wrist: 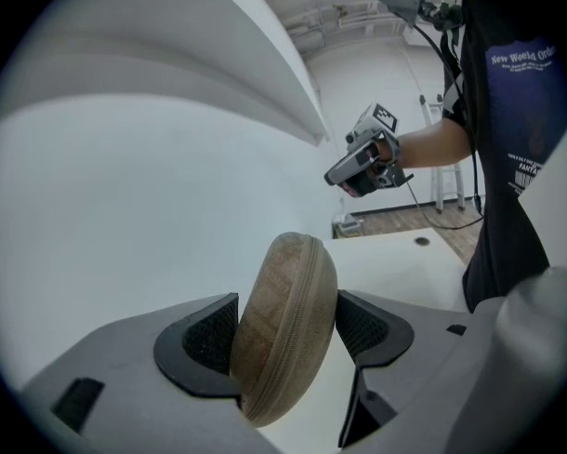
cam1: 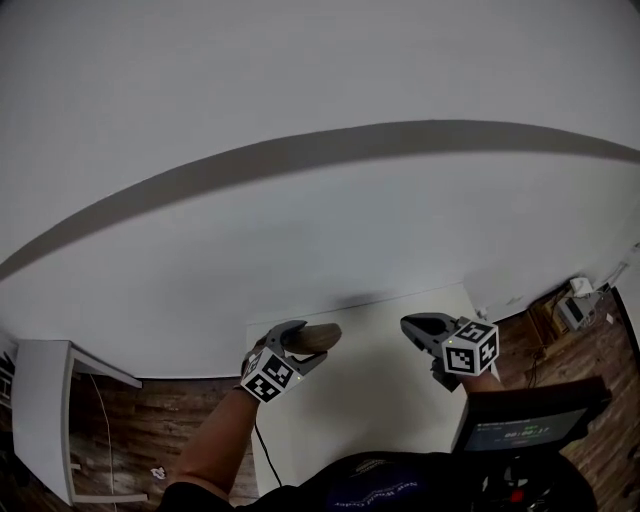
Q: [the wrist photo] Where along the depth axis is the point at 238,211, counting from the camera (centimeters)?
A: 36 centimetres.
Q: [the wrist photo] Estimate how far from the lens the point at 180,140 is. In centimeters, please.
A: 22 centimetres.
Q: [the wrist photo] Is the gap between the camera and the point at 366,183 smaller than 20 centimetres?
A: No.
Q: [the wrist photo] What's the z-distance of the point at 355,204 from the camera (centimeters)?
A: 287 centimetres.
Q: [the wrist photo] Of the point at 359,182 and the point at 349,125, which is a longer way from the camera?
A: The point at 349,125.
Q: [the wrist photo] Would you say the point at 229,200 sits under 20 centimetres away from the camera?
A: No.
